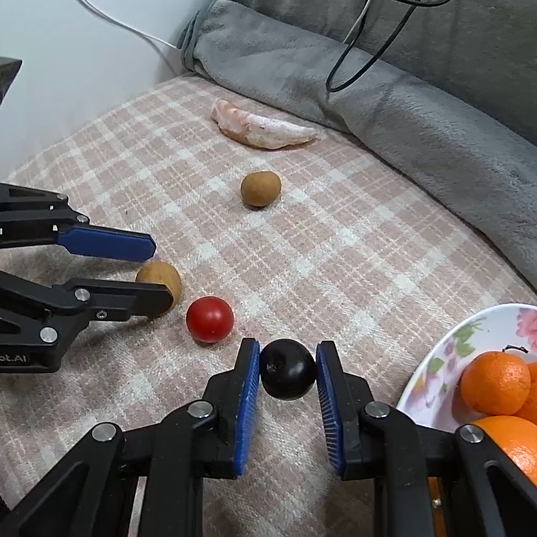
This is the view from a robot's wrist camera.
Input: Find the distance between the floral plate @ 430,400 and the camera. (Unit: millimeters)
Output: 128
Input: Give me the width of the red tomato @ 211,319, please. (Unit: millimeters)
Output: 25
Input: Which is the far one, the dark fruit @ 285,363 or the red tomato @ 211,319?
Output: red tomato
Input: Please report the distance between the lens and the grey blanket @ 490,176. (Unit: millimeters)
Output: 183
